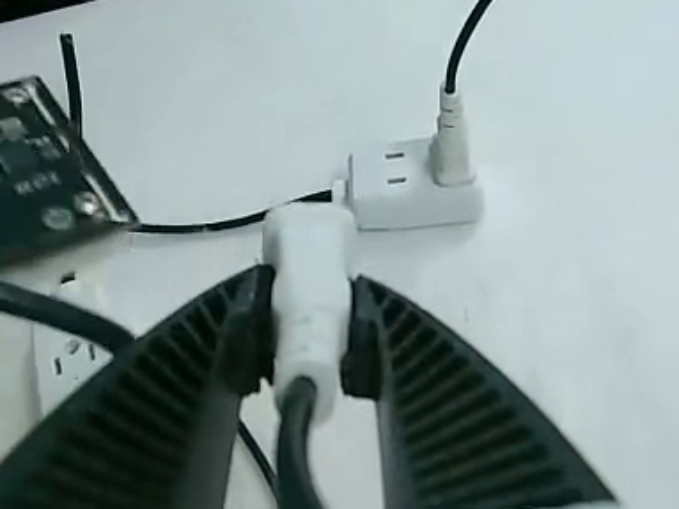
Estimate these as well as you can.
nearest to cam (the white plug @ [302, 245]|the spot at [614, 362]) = white plug @ [302, 245]
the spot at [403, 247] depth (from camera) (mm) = 297
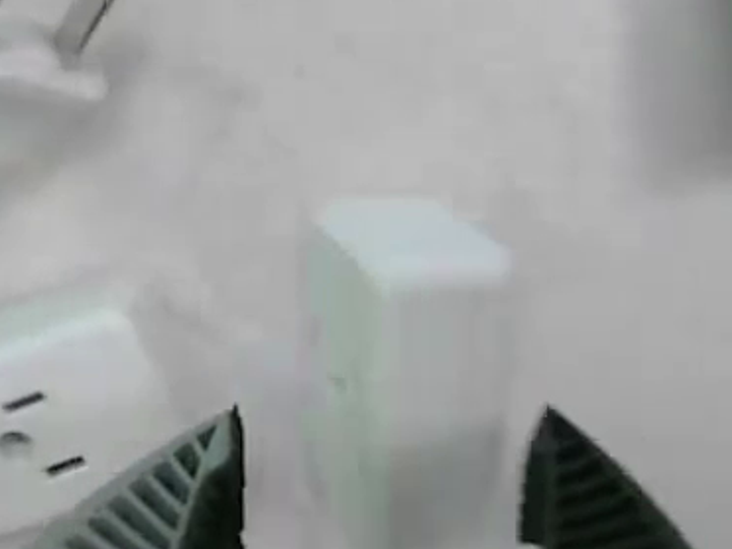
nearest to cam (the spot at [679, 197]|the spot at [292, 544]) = spot at [679, 197]
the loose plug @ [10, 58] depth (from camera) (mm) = 114
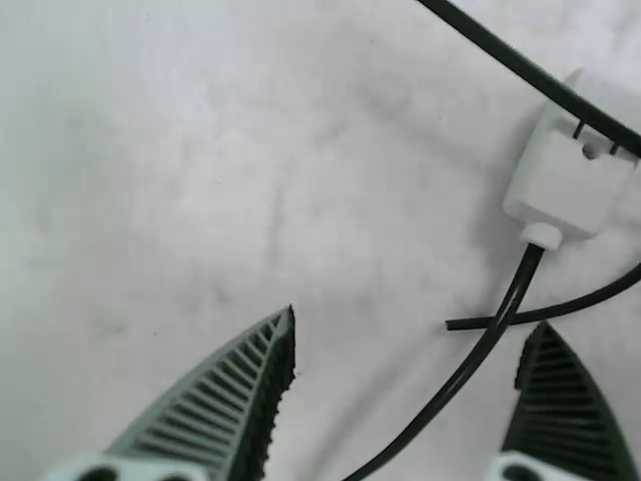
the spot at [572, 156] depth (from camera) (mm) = 127
